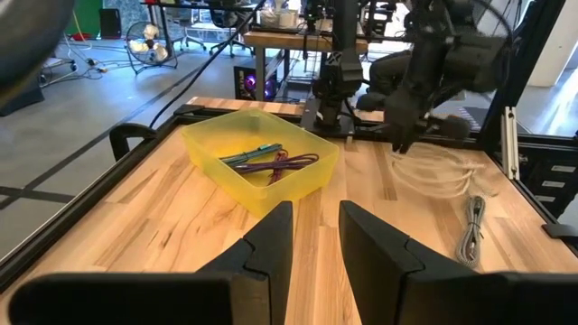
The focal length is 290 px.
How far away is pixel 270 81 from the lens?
259.7cm

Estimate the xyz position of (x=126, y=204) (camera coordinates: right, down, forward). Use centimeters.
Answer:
(-26.8, 6.4, 47.5)

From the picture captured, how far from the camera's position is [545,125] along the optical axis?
275.7cm

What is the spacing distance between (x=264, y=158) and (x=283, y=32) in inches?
61.74

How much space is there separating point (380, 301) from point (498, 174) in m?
0.654

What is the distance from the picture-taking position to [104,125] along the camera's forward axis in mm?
2676

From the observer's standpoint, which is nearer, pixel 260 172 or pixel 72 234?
pixel 72 234

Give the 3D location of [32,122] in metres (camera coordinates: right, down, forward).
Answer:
(-2.389, -0.400, 2.678)

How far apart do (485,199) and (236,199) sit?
438mm

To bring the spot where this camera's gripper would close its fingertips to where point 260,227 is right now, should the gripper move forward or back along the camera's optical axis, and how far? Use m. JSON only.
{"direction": "back", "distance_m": 0.028}

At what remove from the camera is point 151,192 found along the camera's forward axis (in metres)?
0.502

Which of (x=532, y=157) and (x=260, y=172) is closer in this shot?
(x=260, y=172)

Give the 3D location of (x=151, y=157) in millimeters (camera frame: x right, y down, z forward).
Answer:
(-287, -16, 597)

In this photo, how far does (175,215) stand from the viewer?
45.9 cm

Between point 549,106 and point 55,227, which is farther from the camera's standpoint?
point 549,106

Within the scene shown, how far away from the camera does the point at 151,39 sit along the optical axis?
4081 mm

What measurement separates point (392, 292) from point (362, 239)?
0.018m

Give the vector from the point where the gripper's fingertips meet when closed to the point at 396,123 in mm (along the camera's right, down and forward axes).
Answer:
(157, -86, 352)

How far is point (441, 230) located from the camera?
0.449 metres

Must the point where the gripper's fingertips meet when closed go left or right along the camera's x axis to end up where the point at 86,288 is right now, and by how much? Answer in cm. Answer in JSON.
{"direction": "left", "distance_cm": 3.5}

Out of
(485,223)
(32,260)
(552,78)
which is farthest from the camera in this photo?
(552,78)

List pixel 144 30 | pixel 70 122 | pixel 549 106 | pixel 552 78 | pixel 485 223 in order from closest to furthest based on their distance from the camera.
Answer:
pixel 485 223
pixel 70 122
pixel 549 106
pixel 552 78
pixel 144 30

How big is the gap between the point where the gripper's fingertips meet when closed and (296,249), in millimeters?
315

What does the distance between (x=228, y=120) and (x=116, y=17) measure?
5120 mm

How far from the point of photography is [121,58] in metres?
4.280

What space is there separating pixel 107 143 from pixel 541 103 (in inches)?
174.31

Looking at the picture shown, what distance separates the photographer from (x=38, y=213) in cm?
169.1
